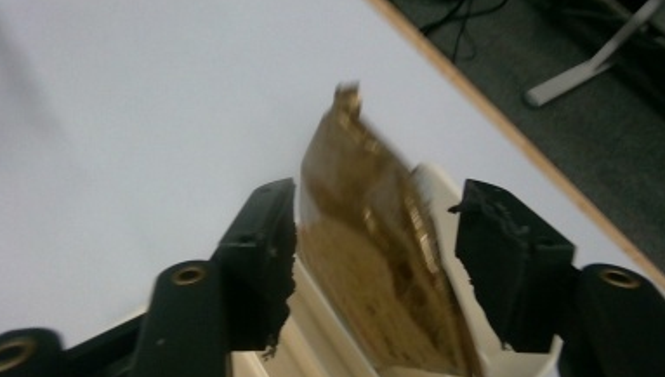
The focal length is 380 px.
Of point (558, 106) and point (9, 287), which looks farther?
point (558, 106)

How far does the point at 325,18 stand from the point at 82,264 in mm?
327

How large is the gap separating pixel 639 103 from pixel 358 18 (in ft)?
5.183

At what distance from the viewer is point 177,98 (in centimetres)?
33.3

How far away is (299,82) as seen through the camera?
363 mm

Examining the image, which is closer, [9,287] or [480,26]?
[9,287]

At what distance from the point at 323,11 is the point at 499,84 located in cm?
118.3

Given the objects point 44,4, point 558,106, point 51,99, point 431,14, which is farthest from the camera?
point 431,14

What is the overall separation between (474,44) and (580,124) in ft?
1.634

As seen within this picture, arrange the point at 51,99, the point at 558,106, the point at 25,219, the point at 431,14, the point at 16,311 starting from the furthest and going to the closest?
the point at 431,14, the point at 558,106, the point at 51,99, the point at 25,219, the point at 16,311

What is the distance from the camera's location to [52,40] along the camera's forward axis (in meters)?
0.342

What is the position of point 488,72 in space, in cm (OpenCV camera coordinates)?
(59.4, -44.2, 142.3)

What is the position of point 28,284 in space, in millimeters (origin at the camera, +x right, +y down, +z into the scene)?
(-198, 62, 246)

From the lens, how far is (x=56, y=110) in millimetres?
310

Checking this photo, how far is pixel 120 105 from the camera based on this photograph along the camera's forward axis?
0.321m

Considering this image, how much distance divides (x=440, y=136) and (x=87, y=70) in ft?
1.059

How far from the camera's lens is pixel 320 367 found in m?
0.226

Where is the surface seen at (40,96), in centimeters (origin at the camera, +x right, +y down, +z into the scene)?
(-24.1, -7.6, 31.4)

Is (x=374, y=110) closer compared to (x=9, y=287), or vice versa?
(x=9, y=287)

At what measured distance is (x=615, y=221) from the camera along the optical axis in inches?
46.68

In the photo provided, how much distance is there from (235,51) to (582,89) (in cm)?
154.2

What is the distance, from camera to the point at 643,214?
3.981ft

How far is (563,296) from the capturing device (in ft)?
0.229
